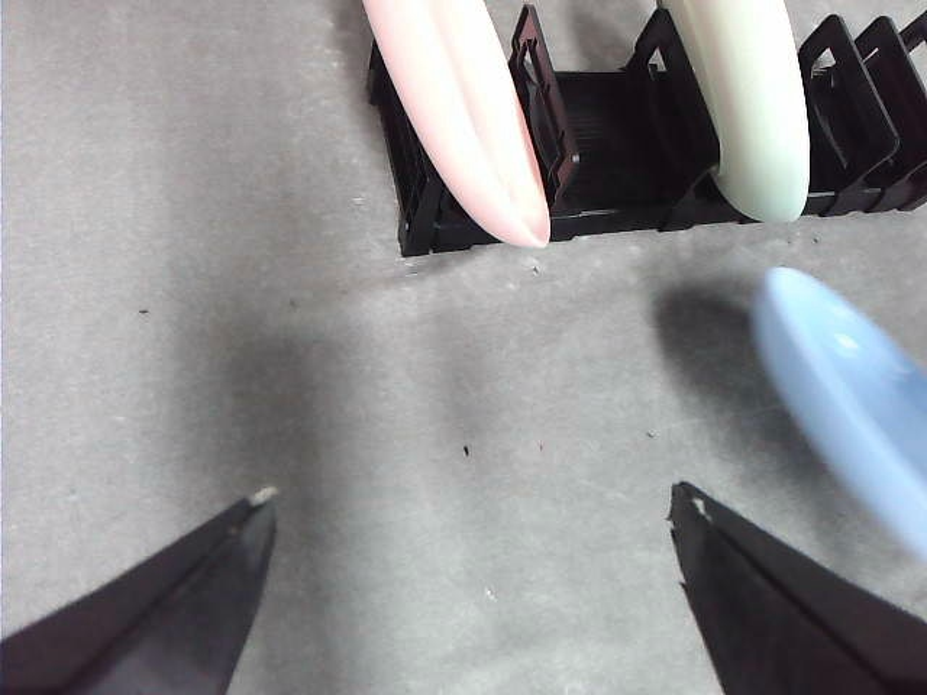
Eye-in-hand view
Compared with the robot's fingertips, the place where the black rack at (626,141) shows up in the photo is higher.
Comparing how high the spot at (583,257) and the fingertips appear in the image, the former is higher.
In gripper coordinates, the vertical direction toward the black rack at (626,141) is up.
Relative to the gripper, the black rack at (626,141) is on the right.
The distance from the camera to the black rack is 0.43 m.
